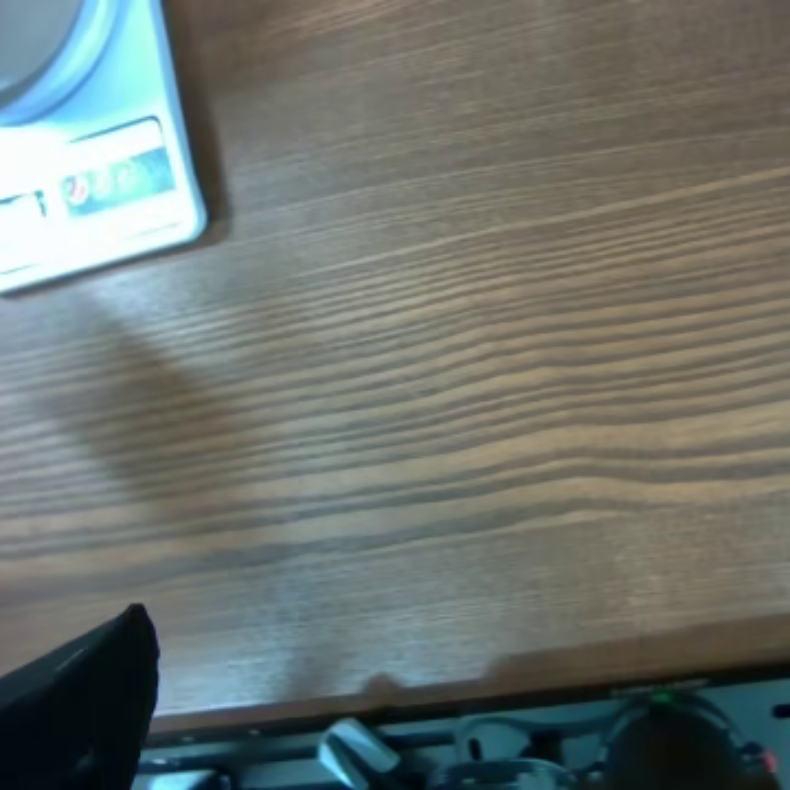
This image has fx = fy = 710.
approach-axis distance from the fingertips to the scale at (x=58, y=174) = 31.0 cm.
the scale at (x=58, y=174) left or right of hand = Left.
